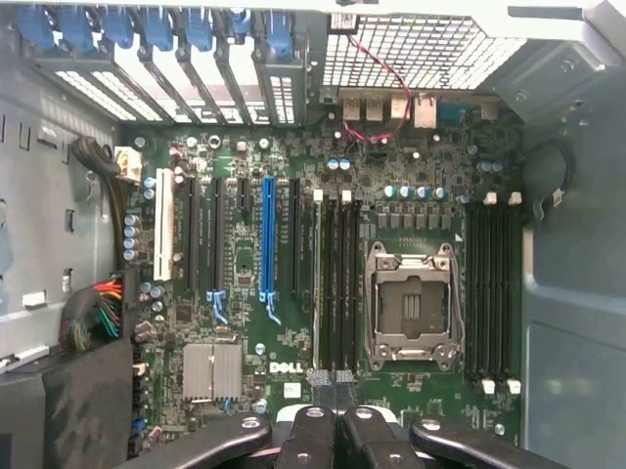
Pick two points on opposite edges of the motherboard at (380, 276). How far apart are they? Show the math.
Real size ≈ 30.5 cm
Edges: (141, 276), (518, 276)
Apparent size = 518 − 141 = 377 px
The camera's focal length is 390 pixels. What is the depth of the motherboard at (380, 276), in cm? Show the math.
Distance from the camera = focal length × real size ÷ apparent size = 390 × 30.5 ÷ 377 = 31.6 cm
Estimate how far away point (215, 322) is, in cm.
30.7
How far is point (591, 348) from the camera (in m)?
0.239
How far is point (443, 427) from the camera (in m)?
0.086
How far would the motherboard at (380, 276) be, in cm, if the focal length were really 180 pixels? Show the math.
Distance from the camera = focal length × real size ÷ apparent size = 180 × 30.5 ÷ 377 = 14.6 cm
